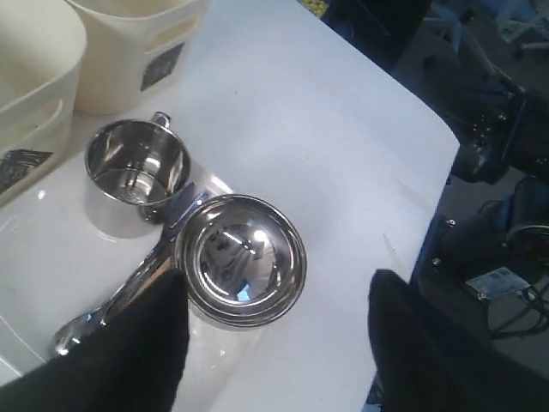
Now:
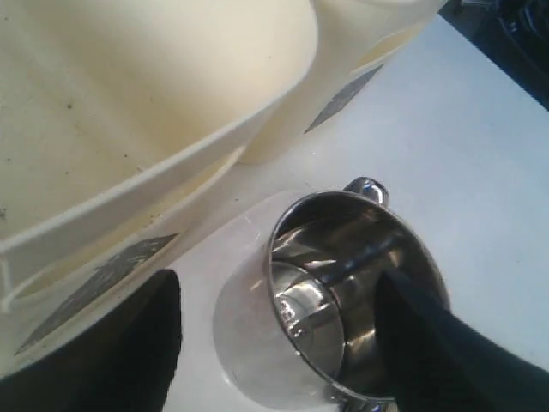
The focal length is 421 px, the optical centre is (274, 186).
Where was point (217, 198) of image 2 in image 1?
[89, 137]
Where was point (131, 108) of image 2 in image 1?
[24, 88]
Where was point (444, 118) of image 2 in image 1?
[270, 69]
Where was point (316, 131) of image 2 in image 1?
[163, 89]
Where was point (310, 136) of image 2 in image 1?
[159, 93]
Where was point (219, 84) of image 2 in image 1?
[61, 70]
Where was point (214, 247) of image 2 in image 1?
[83, 163]
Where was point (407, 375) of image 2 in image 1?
on the gripper
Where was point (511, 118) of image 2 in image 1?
[329, 63]
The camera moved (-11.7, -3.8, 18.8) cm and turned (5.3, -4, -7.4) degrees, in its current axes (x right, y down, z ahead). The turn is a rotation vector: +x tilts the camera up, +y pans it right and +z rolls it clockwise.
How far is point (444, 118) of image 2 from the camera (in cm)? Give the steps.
In image 1: (270, 69)
Lens distortion: small
Without the rotation = (270, 69) rotated by (-5.3, 4, 7.4) degrees = (312, 112)
Shift in x = 312 - 444 = -132 px
Pixels from centre = 312 - 274 = 38 px
Depth = (focal length * move right - pixels from centre * move ahead) / shift = (421 * (-11.7) - 38 * 18.8) / (-132) = (-4925.7 - 714.4) / (-132) = -5640.1 / (-132) = 42.7 cm
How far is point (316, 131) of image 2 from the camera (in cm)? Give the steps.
In image 1: (163, 89)
Lens distortion: small
Without the rotation = (163, 89) rotated by (-5.3, 4, 7.4) degrees = (206, 119)
Shift in x = 206 - 316 = -110 px
Pixels from centre = 206 - 274 = -68 px
Depth = (focal length * move right - pixels from centre * move ahead) / shift = (421 * (-11.7) - (-68) * 18.8) / (-110) = (-4925.7 - (-1278.4)) / (-110) = -3647.3 / (-110) = 33.2 cm
